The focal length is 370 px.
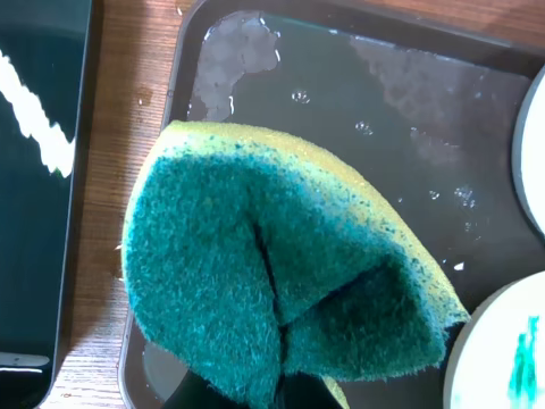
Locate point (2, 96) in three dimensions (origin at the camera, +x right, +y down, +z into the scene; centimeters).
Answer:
(-16.6, -6.7, 21.8)

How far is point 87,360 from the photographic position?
0.23 meters

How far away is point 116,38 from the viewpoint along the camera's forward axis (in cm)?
23.0

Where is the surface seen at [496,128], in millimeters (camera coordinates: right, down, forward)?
(159, -54, 267)

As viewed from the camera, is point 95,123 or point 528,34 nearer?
point 95,123

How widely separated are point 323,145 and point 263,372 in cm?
19.9

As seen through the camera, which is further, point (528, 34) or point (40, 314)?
point (528, 34)

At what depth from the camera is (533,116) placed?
0.802ft

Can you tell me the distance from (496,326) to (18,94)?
349 millimetres

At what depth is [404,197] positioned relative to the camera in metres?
0.26

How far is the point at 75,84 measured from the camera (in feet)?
0.74

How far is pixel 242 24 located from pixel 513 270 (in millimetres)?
258

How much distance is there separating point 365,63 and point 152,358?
0.797 ft

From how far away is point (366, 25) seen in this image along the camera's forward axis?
0.25 meters

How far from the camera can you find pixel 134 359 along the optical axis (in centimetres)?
23.7

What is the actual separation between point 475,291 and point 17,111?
33.0 centimetres

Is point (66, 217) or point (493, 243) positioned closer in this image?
point (66, 217)

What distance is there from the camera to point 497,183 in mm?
269

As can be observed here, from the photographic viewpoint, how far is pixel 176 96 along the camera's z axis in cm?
23.4

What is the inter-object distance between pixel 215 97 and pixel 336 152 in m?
0.09

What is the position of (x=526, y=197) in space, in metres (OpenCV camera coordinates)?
(0.167, -0.005, 0.248)
